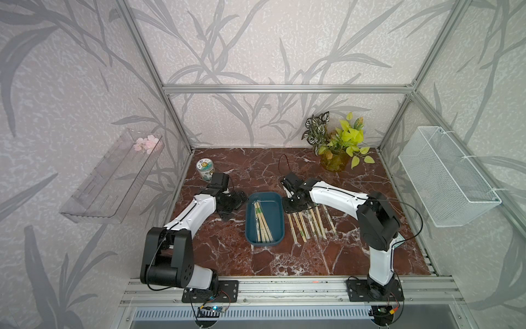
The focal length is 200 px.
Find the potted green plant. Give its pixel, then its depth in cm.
(333, 148), 98.0 cm
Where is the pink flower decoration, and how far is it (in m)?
(150, 143), 0.772 m
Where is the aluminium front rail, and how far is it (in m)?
(429, 291), 0.768 m
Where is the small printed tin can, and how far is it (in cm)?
(204, 166), 103.2 cm
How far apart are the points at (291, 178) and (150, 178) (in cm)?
64.5
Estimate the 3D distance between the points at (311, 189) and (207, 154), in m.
0.779
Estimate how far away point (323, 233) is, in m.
0.890
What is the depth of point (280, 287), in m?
0.766
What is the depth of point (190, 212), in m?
0.529
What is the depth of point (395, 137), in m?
1.149
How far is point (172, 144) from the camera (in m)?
1.089
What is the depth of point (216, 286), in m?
0.683
